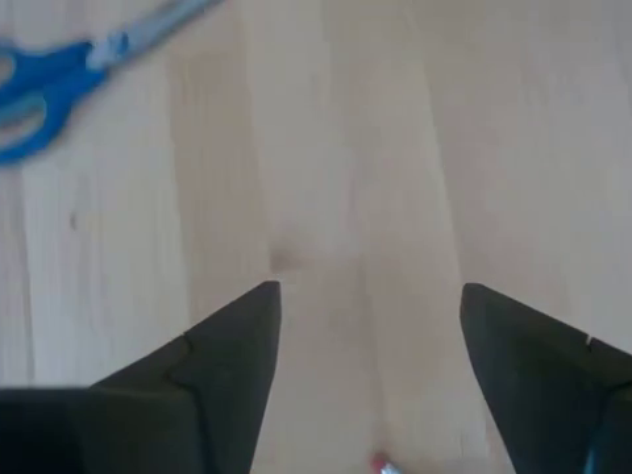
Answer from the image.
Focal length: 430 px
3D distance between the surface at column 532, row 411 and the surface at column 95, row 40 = 11.4 inches
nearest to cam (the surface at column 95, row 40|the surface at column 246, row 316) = The surface at column 246, row 316
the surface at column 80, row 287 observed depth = 9.6 inches
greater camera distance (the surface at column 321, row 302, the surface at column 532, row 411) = The surface at column 321, row 302
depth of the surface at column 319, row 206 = 8.8 inches
